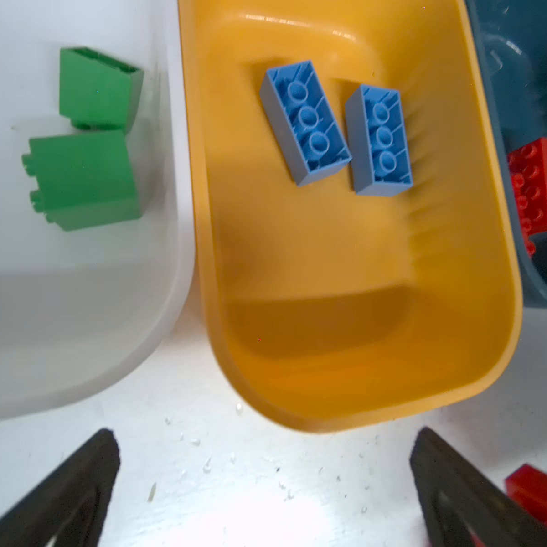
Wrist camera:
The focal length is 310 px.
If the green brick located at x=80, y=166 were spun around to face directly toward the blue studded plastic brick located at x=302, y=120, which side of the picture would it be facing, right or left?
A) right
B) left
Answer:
A) right
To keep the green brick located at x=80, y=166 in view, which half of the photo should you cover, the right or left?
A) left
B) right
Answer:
B) right
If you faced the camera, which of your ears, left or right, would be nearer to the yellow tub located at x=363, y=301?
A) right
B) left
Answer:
B) left
